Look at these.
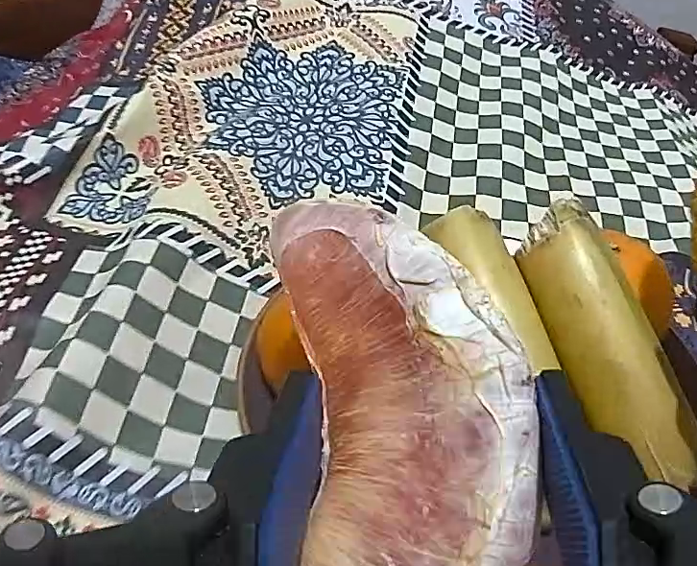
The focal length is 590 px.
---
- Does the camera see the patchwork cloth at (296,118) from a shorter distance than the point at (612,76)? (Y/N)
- Y.
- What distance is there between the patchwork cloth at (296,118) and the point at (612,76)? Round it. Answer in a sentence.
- distance from the patchwork cloth at (296,118) to the point at (612,76) is roughly 26 centimetres
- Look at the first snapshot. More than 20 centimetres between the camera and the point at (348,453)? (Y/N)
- N.
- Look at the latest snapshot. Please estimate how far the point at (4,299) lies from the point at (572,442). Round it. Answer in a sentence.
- The vector from the point at (4,299) to the point at (572,442) has a length of 22 centimetres.
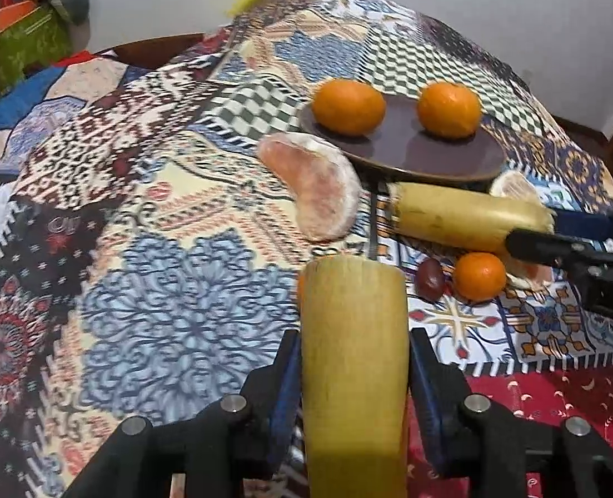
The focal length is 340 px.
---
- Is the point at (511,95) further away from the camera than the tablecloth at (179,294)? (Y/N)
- Y.
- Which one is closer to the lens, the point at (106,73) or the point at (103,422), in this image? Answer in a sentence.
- Of the point at (106,73) and the point at (103,422), nearest the camera position is the point at (103,422).
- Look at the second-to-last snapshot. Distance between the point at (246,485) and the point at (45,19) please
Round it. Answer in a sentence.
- The point at (246,485) and the point at (45,19) sit about 76 centimetres from each other.
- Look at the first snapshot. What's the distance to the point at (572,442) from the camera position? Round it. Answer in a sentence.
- The range from the camera to the point at (572,442) is 9 centimetres.
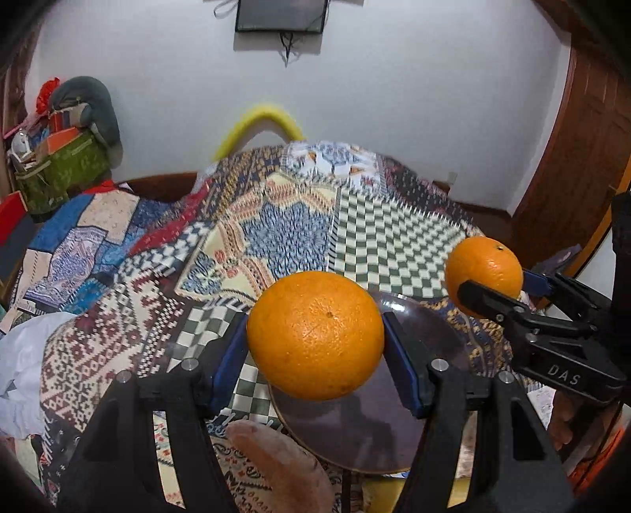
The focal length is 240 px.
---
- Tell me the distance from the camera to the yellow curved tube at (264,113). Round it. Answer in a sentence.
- The yellow curved tube at (264,113) is at a depth of 103 centimetres.
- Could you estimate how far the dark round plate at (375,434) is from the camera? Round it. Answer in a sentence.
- Along the camera's viewing axis, the dark round plate at (375,434) is 15 centimetres out.
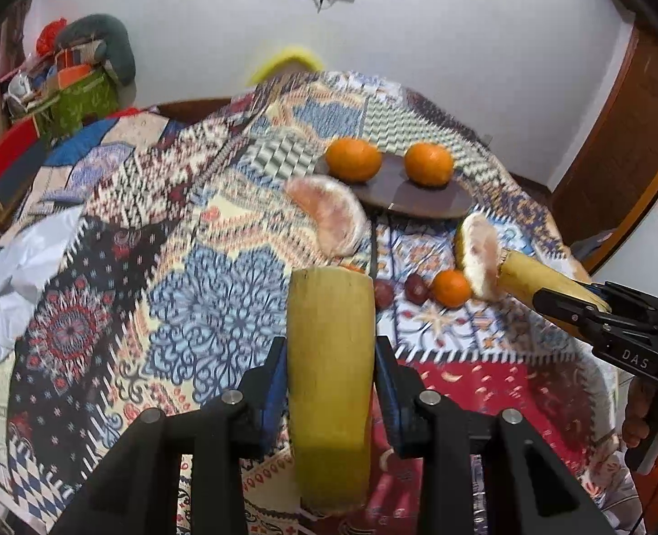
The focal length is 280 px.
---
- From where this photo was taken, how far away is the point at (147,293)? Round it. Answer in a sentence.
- Relative to the camera, the point at (147,293) sits at a depth of 16 centimetres.
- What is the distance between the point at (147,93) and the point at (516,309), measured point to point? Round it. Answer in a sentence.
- The actual distance between the point at (147,93) and the point at (516,309) is close to 175 centimetres.
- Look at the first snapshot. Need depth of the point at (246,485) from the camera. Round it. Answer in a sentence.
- Along the camera's viewing axis, the point at (246,485) is 9 centimetres out.
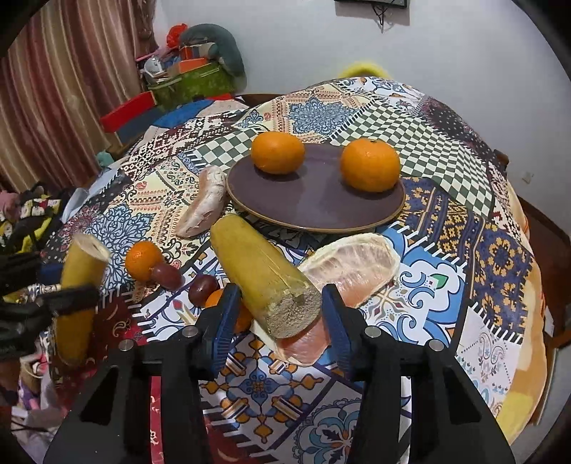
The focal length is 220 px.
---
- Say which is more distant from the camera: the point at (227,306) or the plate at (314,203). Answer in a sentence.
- Of the point at (227,306) and the plate at (314,203), the one with the larger depth is the plate at (314,203).
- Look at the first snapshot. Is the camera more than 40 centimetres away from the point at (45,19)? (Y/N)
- Y.
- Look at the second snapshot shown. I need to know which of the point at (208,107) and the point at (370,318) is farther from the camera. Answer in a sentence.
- Of the two, the point at (208,107) and the point at (370,318), the farther is the point at (208,107).
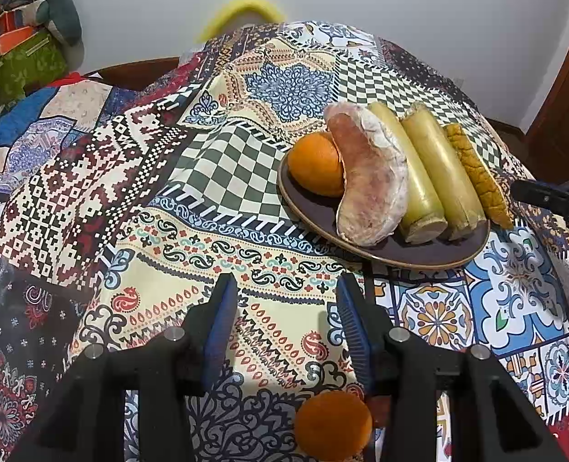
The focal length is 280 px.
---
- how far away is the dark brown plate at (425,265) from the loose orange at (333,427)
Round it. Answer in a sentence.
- The distance separating the loose orange at (333,427) and the dark brown plate at (425,265) is roughly 11 centimetres.
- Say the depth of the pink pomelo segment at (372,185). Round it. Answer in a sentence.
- Along the camera's viewing axis, the pink pomelo segment at (372,185) is 17 centimetres out.
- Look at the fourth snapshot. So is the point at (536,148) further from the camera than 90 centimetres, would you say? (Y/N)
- Y.
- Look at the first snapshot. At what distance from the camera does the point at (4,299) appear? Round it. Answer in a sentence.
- The distance between the camera and the point at (4,299) comes out to 21 centimetres.
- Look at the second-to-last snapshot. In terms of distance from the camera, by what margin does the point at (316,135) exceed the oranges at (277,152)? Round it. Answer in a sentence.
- Depth-wise, the point at (316,135) exceeds the oranges at (277,152) by 9 centimetres.
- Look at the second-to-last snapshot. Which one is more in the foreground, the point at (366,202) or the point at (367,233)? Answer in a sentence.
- Of the point at (366,202) and the point at (367,233), nearest the camera position is the point at (367,233).
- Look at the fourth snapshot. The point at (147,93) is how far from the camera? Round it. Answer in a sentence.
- The camera is separated from the point at (147,93) by 106 centimetres.
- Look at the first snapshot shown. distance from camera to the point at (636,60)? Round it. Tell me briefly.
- The point at (636,60) sits 44 centimetres from the camera.
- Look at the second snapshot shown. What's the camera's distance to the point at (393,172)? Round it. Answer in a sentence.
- The point at (393,172) appears at a camera distance of 22 centimetres.
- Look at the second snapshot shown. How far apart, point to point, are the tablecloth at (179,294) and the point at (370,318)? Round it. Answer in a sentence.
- A string stretched from the tablecloth at (179,294) to the point at (370,318) would measure 11 centimetres.
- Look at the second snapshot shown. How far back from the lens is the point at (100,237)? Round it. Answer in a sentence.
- Measured from the camera, the point at (100,237) is 18 centimetres away.
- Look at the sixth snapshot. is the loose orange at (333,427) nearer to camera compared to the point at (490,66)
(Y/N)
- Y.
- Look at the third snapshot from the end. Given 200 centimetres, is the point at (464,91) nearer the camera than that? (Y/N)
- Y.
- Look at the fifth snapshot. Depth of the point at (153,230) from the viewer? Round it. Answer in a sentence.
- The estimated depth of the point at (153,230) from the camera is 21 centimetres.
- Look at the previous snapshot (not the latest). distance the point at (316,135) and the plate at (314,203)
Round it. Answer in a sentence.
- The distance of the point at (316,135) from the plate at (314,203) is about 17 centimetres.
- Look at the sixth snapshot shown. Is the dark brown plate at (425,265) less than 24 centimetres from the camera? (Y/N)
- Y.
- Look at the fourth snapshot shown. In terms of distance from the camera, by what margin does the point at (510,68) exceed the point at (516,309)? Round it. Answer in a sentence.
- The point at (510,68) is farther from the camera than the point at (516,309) by 83 centimetres.
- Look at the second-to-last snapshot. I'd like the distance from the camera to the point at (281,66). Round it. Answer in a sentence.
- Judging by eye, the point at (281,66) is 114 centimetres from the camera.
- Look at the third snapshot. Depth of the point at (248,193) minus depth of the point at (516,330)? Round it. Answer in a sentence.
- Relative to the point at (516,330), the point at (248,193) is further back by 24 centimetres.
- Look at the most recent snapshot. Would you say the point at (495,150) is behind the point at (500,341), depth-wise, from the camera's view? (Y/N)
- Y.
